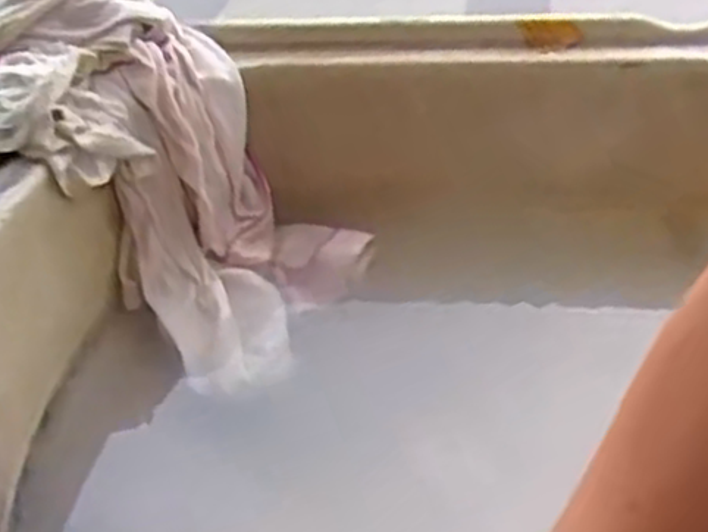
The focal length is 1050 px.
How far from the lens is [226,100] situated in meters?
0.799

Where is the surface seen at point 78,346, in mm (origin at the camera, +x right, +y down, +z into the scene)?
(-191, 55, 753)

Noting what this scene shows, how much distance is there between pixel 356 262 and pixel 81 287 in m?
0.197

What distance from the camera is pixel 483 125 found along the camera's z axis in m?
0.795

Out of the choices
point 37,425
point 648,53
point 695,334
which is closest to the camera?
point 695,334

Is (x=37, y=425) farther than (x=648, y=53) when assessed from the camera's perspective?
No

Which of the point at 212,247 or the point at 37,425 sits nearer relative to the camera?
the point at 37,425

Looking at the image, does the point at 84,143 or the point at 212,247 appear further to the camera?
the point at 212,247

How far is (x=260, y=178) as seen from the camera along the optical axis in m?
0.827

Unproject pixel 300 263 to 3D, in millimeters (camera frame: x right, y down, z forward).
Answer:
(-40, -2, 806)

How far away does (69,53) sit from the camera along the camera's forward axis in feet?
2.562

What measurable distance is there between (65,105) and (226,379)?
0.226 metres

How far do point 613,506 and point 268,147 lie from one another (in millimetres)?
545

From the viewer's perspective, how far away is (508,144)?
2.596 feet

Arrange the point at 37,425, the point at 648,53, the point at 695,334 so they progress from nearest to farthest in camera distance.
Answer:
the point at 695,334 → the point at 37,425 → the point at 648,53

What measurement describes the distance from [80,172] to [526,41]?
0.339 metres

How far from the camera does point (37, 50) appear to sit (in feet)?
2.565

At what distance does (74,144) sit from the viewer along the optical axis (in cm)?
73.7

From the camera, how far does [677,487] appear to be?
1.032 feet

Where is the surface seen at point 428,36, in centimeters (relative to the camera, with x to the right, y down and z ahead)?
(5.7, -17.8, 80.4)

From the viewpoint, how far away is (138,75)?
77.7cm

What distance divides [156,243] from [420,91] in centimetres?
22.9
